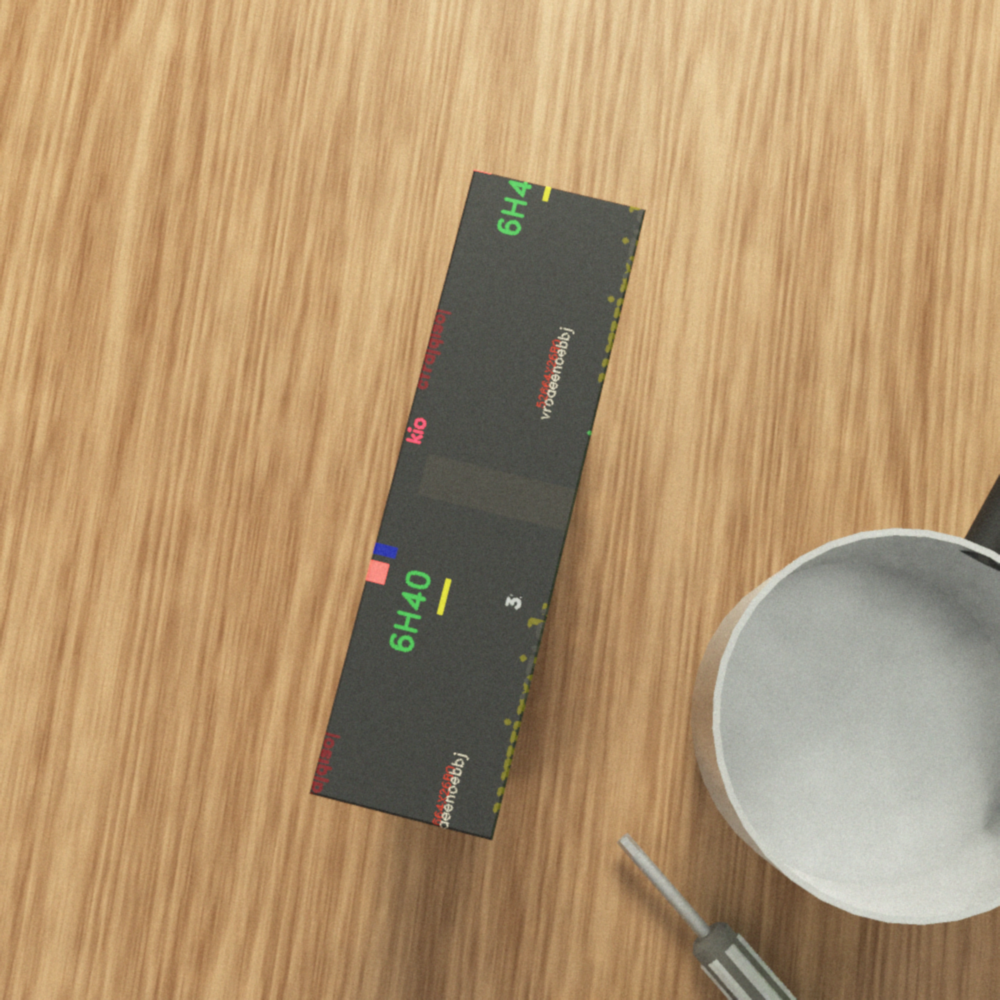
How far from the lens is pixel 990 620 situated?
2.265 ft

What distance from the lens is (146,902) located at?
69.4 cm

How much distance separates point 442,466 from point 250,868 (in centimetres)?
35.6

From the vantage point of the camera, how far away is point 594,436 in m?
0.727

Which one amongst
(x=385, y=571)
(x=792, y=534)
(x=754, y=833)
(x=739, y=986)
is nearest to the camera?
(x=385, y=571)

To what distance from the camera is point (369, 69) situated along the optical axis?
0.757 meters

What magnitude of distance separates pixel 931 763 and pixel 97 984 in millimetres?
425

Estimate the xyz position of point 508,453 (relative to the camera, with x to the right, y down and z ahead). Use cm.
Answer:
(0.3, -1.4, 41.7)

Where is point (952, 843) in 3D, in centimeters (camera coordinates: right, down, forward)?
(22.3, 16.9, 69.1)

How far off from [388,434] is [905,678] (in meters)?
0.289

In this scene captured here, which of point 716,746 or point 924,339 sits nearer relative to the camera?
point 716,746

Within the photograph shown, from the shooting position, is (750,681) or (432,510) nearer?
(432,510)

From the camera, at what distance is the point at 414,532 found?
41.3 centimetres

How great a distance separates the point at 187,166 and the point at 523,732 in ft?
1.140

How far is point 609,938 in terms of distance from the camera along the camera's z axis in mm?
690

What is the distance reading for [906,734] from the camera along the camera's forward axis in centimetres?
69.9

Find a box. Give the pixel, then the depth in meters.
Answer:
(479, 506), 0.414 meters

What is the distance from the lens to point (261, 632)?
0.713m
